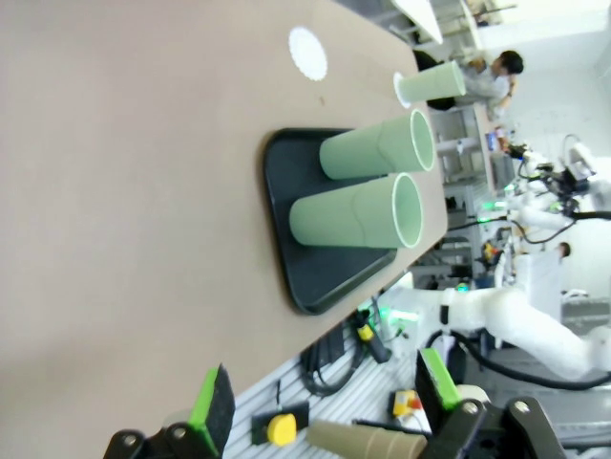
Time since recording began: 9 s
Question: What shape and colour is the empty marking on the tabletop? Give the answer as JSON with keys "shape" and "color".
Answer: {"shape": "round", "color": "white"}

Question: What's the camera depth reading for the tray @ 286,257? Reply in plain English.
Answer: It's about 45.9 centimetres away.

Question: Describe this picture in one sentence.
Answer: Two pale green cups sit on a black tray on a tan table, with another green cup on a white round spot nearby and robot arms and people in the background.

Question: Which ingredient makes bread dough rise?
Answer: Yeast

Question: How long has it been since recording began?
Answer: 9 seconds

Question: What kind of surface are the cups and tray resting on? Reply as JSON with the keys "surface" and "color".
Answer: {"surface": "table", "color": "tan"}

